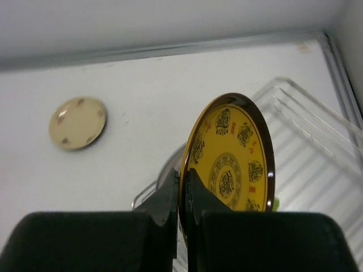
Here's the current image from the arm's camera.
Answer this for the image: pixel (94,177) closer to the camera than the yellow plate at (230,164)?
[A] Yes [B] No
[B] No

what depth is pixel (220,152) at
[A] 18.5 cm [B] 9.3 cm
[A] 18.5 cm

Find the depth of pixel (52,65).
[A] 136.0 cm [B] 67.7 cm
[B] 67.7 cm

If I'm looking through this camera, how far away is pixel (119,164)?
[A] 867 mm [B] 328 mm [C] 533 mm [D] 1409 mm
[C] 533 mm

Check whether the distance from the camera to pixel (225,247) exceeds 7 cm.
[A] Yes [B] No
[B] No

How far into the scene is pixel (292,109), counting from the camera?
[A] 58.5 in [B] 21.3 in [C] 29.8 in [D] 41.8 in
[B] 21.3 in

